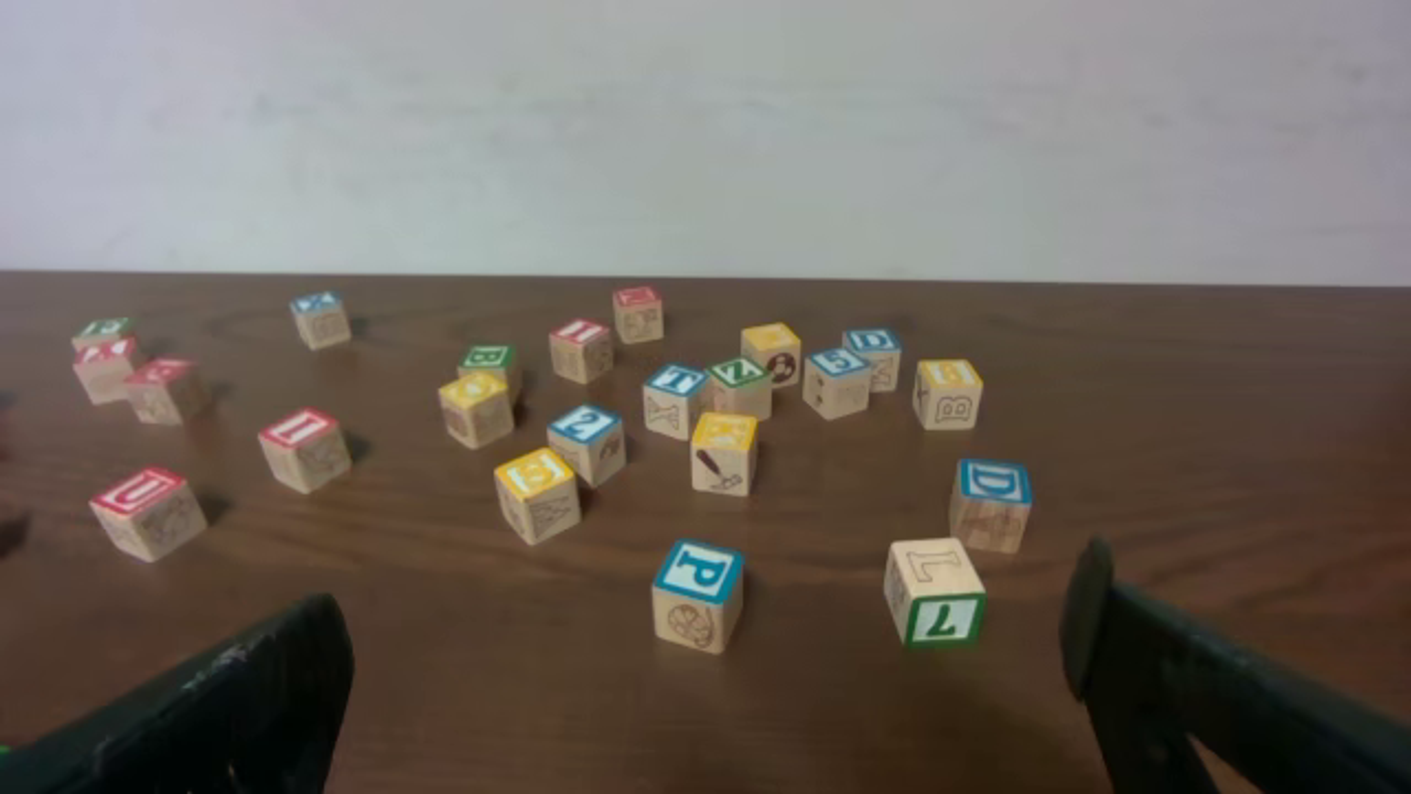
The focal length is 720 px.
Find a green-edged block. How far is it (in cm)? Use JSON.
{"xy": [933, 594], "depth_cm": 27.8}
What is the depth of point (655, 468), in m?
0.397
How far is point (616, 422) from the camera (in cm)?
38.2
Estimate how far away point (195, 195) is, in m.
0.621
